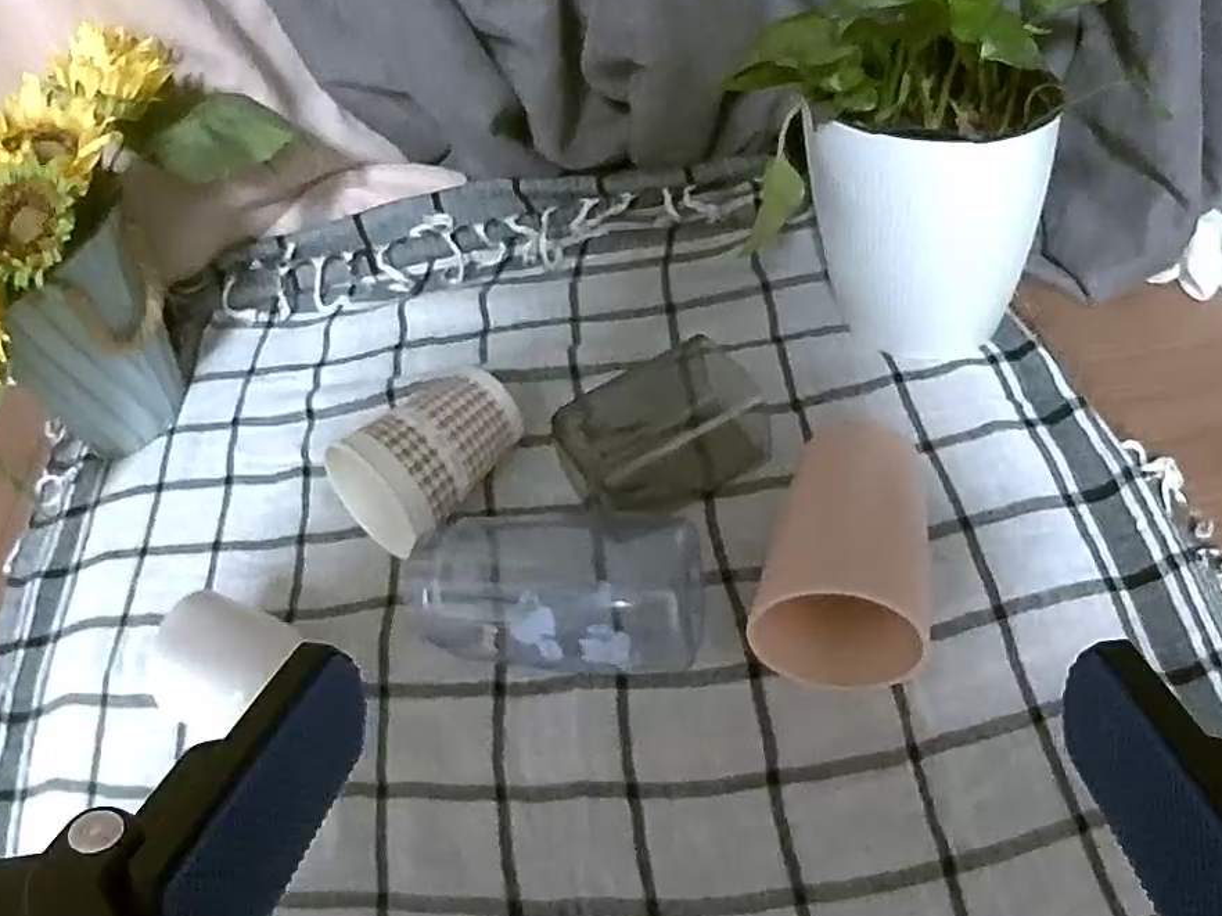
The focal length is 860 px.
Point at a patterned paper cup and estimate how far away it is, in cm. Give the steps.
Location: (421, 462)
Edges: (388, 407), (469, 497)
Apparent size = √((469 - 388)² + (497 - 407)²) = 121 px
Real size ≈ 6.2 cm
Depth = focal length × real size / apparent size = 860 × 6.2 / 121 = 44.1 cm
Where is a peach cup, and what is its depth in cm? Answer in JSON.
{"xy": [845, 560], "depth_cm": 32.6}
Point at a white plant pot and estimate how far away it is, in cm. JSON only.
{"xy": [928, 226], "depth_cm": 41.7}
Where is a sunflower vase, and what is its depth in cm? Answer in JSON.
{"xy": [92, 354], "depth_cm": 44.6}
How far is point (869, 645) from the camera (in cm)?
36.2
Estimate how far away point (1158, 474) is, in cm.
41.1
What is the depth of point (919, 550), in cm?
34.4
